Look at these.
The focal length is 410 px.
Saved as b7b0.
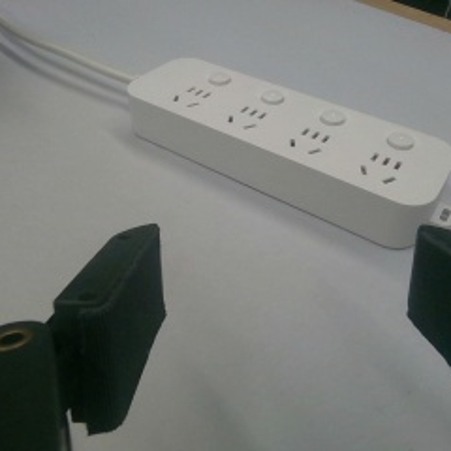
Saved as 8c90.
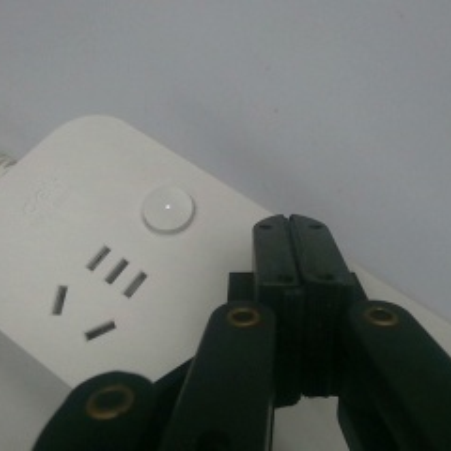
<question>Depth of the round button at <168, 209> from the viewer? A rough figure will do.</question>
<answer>11 cm</answer>
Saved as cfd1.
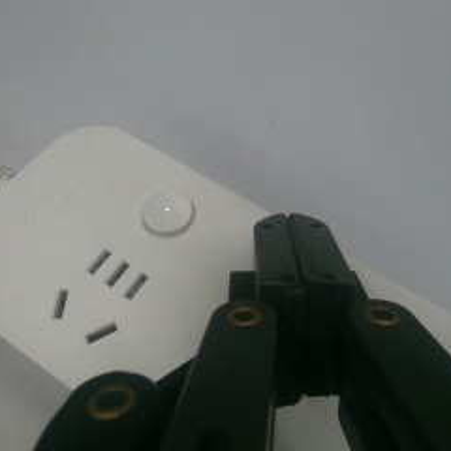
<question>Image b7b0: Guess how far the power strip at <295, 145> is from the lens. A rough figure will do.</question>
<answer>22 cm</answer>
